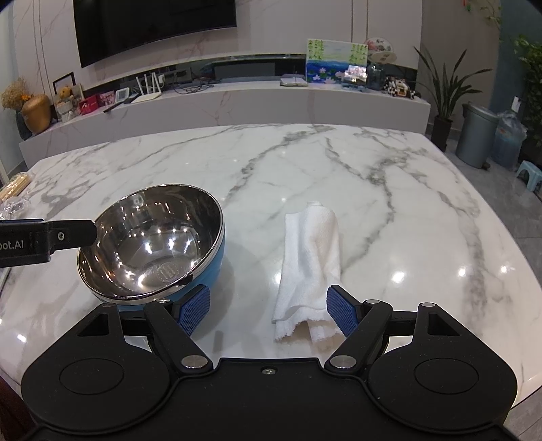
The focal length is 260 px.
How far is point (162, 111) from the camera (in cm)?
131.7
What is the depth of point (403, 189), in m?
0.334
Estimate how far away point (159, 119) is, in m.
1.348
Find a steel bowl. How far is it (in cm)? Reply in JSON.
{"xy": [159, 239], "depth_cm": 21.3}
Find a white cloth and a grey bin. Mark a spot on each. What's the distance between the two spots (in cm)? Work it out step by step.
White cloth: pixel (311, 265), depth: about 20.8 cm
Grey bin: pixel (477, 138), depth: about 111.4 cm
Difference in the image plane: about 139.5 cm
Depth difference = 111.4 - 20.8 = 90.6 cm
Total distance = sqrt(difference in the image plane^2 + depth difference^2) = sqrt(139.5^2 + 90.6^2) = 166.3 cm
